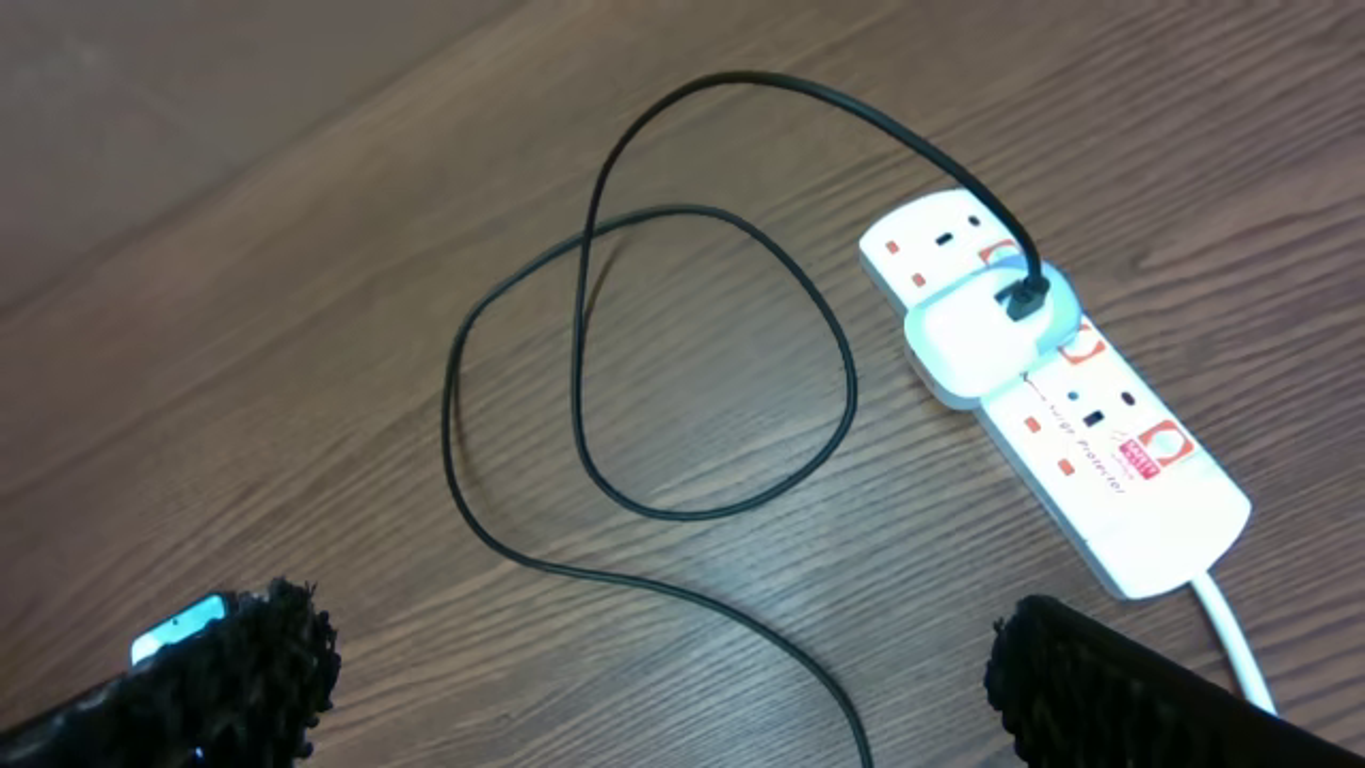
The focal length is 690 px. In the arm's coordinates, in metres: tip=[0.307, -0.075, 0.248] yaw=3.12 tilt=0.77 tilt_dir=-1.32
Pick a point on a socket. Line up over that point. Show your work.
Socket: pixel (1078, 427)
Spot straight below the gripper: (811, 611)
Offset right in the image ≈ 0.120 m
Offset up in the image ≈ 0.077 m
Image right, in the arm's axes = (cos(yaw), sin(yaw)) = (cos(3.12), sin(3.12)) = (-1.000, 0.022)
Image up, in the arm's axes = (-sin(yaw), cos(yaw)) = (-0.022, -1.000)
Move = offset right × image right + offset up × image up = 0.120 × (-1.000, 0.022) + 0.077 × (-0.022, -1.000) = (-0.122, -0.074) m
Target = tip + move = (0.307, -0.075) + (-0.122, -0.074) = (0.185, -0.149) m
Length of the move = √((-0.122)² + (-0.074)²) = 0.143 m
Lined up before moving (within 0.02 m)? 0.143 ≥ 0.02, so no
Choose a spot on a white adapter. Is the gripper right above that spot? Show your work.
White adapter: pixel (982, 338)
Spot straight below the gripper: (811, 611)
Offset right in the image ≈ 0.082 m
Offset up in the image ≈ 0.111 m
Image right, in the arm's axes = (cos(yaw), sin(yaw)) = (cos(3.12), sin(3.12)) = (-1.000, 0.022)
Image up, in the arm's axes = (-sin(yaw), cos(yaw)) = (-0.022, -1.000)
Move = offset right × image right + offset up × image up = 0.082 × (-1.000, 0.022) + 0.111 × (-0.022, -1.000) = (-0.084, -0.109) m
Target = tip + move = (0.307, -0.075) + (-0.084, -0.109) = (0.223, -0.184) m
Length of the move = √((-0.084)² + (-0.109)²) = 0.138 m
Lined up (within 0.02 m)? 0.138 ≥ 0.02, so no
